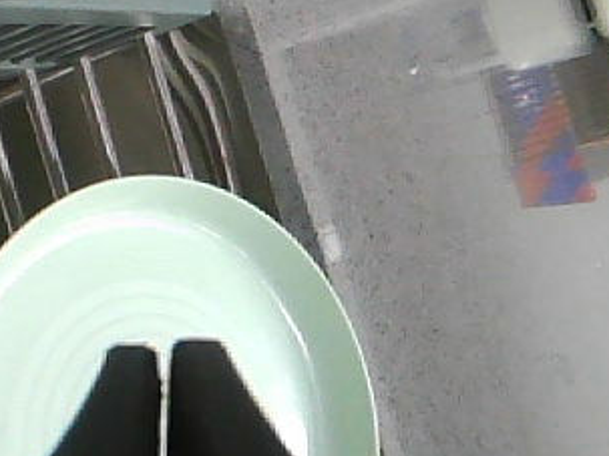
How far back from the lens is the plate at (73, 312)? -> The plate at (73, 312) sits about 341 mm away.
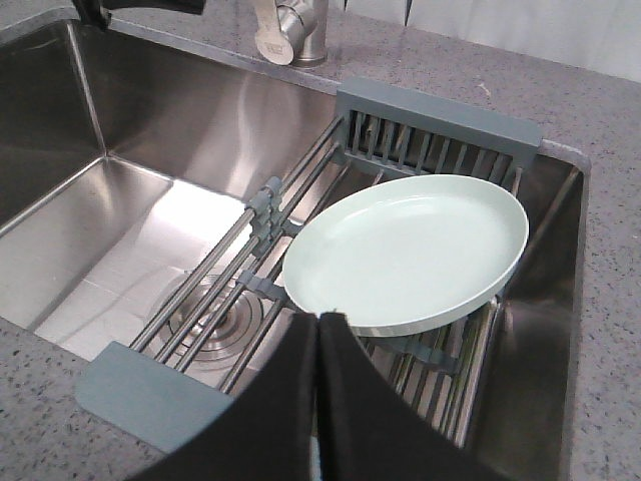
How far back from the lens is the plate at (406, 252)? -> The plate at (406, 252) sits about 387 mm away.
